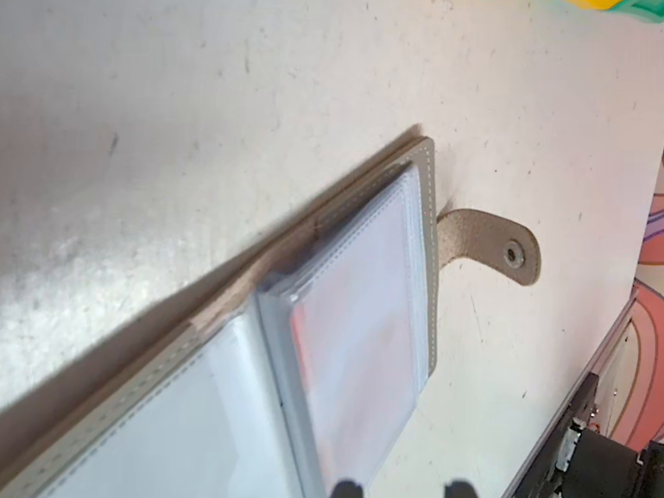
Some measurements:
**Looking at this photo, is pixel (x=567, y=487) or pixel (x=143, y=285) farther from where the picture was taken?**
pixel (x=567, y=487)

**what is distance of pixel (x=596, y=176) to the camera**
40.0 cm

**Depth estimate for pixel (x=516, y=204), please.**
28.7 cm

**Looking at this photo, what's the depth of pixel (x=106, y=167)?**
11.1 cm

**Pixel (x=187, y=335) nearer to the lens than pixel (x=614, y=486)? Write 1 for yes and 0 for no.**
1

